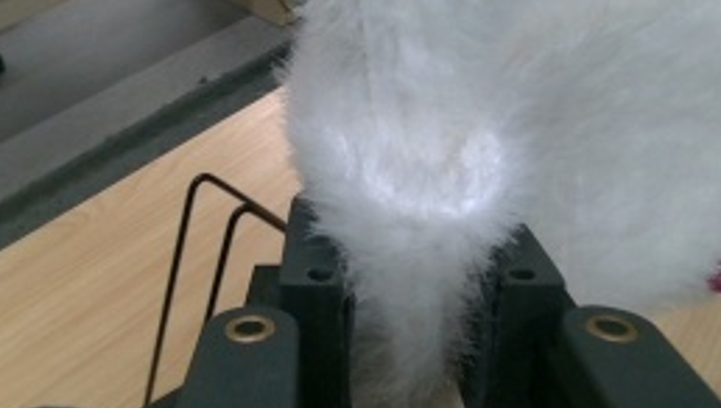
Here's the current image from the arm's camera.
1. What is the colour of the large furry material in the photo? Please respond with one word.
White
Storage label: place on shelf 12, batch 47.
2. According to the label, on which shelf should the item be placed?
Shelf 12
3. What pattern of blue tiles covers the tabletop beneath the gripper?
The tabletop has no blue tiles; it has a light brown wood-grain surface.
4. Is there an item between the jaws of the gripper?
Yes, there is.
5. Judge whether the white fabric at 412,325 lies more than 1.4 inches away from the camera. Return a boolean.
True
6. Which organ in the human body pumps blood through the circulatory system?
The heart
